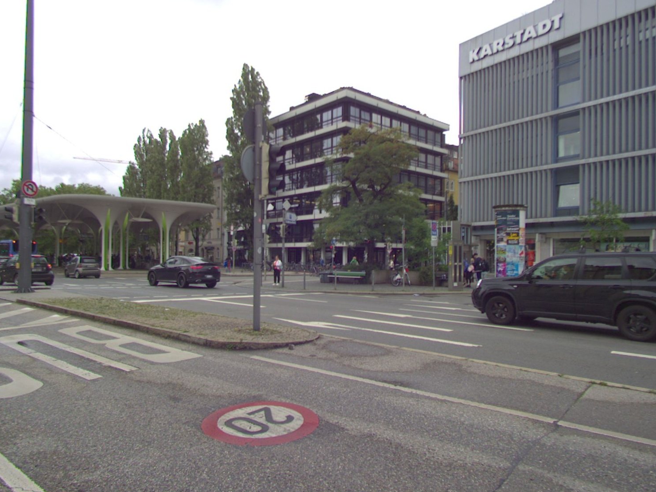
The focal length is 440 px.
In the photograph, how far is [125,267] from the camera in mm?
48527

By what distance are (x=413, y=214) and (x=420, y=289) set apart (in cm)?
669

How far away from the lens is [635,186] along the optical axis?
30930 millimetres

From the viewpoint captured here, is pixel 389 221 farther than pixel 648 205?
No

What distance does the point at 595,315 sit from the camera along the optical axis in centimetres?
904

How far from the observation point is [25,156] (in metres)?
15.8

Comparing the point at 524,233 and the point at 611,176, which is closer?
the point at 524,233

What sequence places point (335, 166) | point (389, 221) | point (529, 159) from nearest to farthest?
point (389, 221), point (335, 166), point (529, 159)

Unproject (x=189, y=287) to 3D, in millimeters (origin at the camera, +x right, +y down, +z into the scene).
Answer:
(-6607, 1923, 20689)

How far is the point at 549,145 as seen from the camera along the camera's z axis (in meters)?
34.9

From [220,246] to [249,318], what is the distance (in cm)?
7070

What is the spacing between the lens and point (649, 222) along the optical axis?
99.6 ft

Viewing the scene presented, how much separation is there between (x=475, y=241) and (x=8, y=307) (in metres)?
36.3

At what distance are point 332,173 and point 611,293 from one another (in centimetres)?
1943

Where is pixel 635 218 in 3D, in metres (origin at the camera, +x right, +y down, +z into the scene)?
(20.59, -1.82, 30.90)

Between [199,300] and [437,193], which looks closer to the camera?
[199,300]

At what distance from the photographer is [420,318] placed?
11.1 m

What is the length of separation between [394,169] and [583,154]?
17.2 meters

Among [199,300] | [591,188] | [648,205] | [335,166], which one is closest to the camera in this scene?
[199,300]

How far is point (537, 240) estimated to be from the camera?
37.1 m

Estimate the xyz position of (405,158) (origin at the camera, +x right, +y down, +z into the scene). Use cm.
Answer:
(425, -472, 2475)

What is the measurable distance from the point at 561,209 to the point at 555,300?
2847cm

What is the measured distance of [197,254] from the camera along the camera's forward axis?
250 ft
